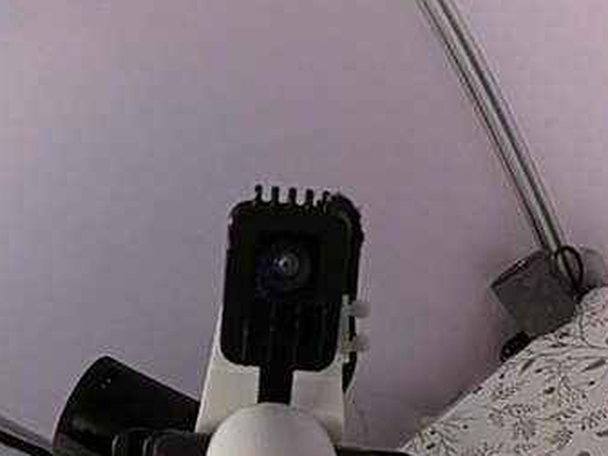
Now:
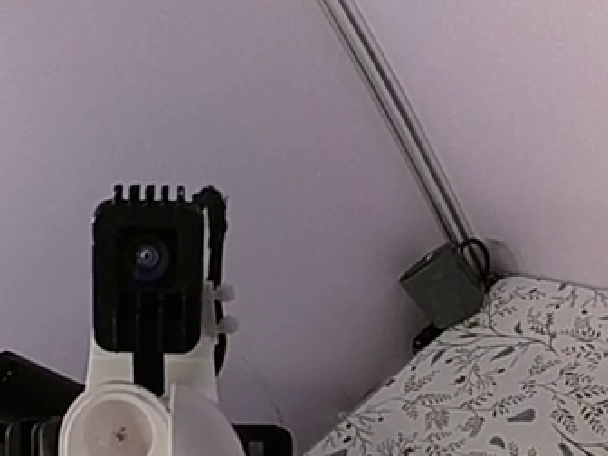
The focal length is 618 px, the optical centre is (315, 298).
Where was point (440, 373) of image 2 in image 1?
[529, 383]
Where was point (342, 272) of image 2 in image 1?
[434, 275]
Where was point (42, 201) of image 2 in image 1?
[131, 189]
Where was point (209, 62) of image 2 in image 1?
[304, 55]
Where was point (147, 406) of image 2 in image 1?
moved
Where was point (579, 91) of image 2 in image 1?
out of view
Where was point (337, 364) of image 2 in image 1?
[424, 369]
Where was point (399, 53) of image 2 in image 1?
[497, 53]
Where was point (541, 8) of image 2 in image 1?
out of view
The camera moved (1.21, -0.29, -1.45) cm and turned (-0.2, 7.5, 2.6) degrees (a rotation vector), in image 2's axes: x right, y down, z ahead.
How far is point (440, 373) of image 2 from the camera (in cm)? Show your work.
Same point in image 1: (529, 383)
Lens distortion: too large to triangulate
Estimated depth ≈ 74.4 cm
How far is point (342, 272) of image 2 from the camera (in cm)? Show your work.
Same point in image 1: (434, 275)
Lens distortion: small
Corrected for the turn = (434, 275) rotated by (0.2, -7.5, -2.6) degrees = (351, 270)
Parallax in x = 351 - 342 = 9 px, too small to triangulate
Estimated depth ≈ 82.0 cm
